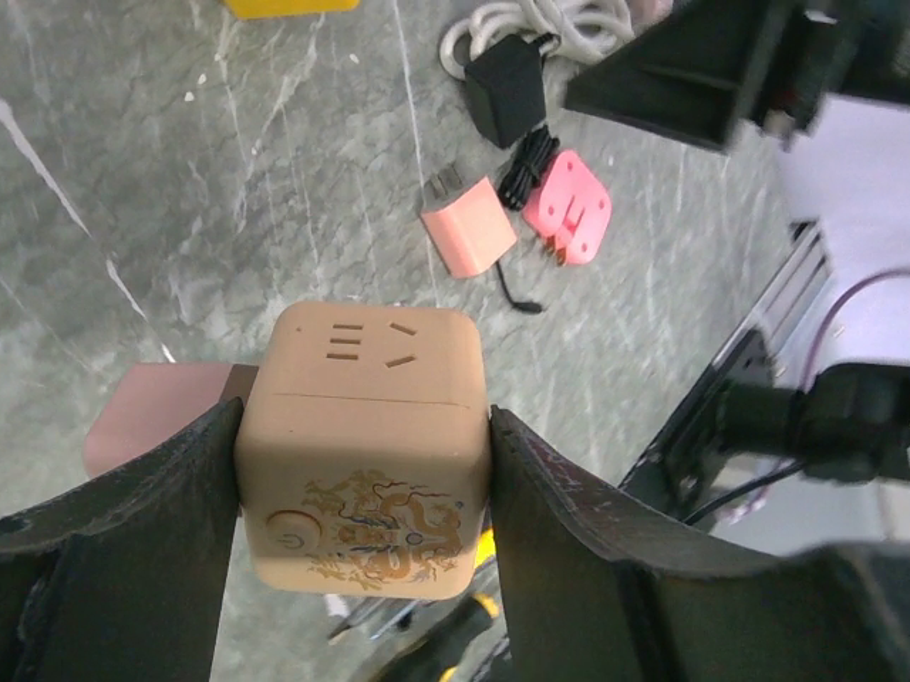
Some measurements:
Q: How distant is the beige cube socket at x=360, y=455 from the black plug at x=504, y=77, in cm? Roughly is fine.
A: 26 centimetres.
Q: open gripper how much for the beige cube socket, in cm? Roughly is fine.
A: 5 centimetres.
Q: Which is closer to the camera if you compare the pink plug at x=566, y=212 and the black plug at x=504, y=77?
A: The black plug.
